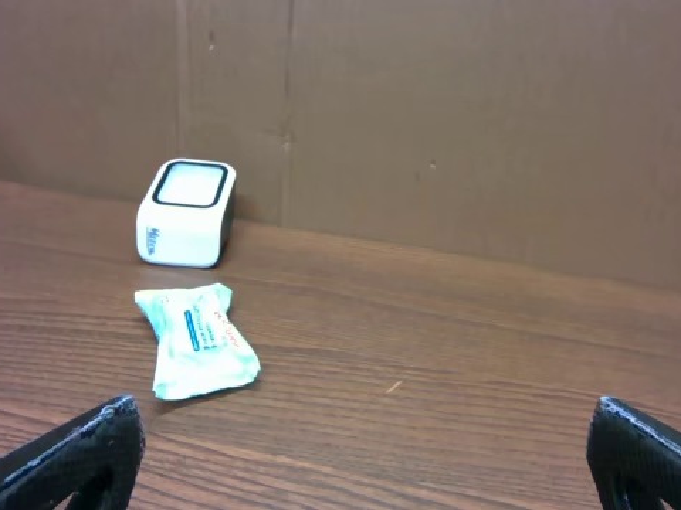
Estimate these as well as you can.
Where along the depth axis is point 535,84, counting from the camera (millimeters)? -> Around 527 millimeters
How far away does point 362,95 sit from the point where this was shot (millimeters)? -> Around 567 millimeters
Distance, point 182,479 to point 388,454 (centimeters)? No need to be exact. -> Around 13 centimeters
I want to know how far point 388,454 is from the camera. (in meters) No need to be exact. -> Around 0.31 meters
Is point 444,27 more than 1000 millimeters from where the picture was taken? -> Nope
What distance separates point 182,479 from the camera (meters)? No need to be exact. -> Around 0.28 meters
